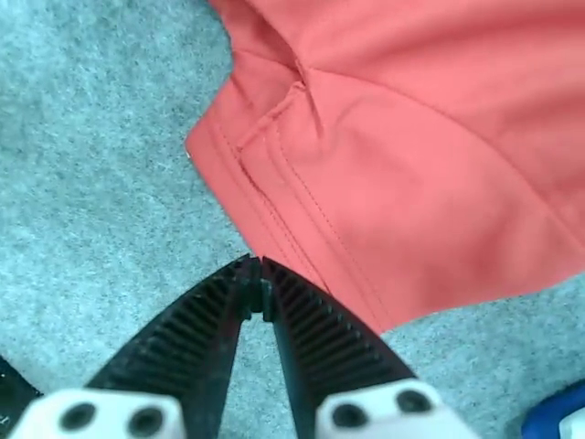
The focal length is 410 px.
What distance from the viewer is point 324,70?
15.1cm

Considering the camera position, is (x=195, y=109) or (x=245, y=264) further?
(x=195, y=109)

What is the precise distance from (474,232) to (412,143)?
0.050m

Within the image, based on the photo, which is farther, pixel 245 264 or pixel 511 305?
pixel 511 305

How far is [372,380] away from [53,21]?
0.512ft

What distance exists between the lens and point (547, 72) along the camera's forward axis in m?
0.151

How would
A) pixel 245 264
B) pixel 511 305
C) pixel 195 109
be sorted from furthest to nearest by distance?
pixel 511 305 > pixel 195 109 > pixel 245 264

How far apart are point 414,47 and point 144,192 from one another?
11.9cm

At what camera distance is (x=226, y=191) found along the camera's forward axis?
0.173m

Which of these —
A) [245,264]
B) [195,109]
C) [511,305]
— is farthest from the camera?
[511,305]

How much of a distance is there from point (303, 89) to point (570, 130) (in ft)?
0.343

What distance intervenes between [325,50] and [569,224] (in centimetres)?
12.5

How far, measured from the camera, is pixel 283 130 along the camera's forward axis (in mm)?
163

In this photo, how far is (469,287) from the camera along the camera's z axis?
0.622 feet

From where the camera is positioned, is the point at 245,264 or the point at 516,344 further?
the point at 516,344

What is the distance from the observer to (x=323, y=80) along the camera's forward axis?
0.152 meters

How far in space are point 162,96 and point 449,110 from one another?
0.109 m

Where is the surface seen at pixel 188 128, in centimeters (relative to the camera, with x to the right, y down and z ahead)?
(-3.9, -3.4, 16.3)

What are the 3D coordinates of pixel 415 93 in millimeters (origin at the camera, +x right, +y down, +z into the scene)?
(48, -45, 156)

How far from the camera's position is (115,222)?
18.0cm

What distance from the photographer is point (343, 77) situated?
0.502 feet

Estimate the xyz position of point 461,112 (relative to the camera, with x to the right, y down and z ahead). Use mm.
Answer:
(66, -39, 159)

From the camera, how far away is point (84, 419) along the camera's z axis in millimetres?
72
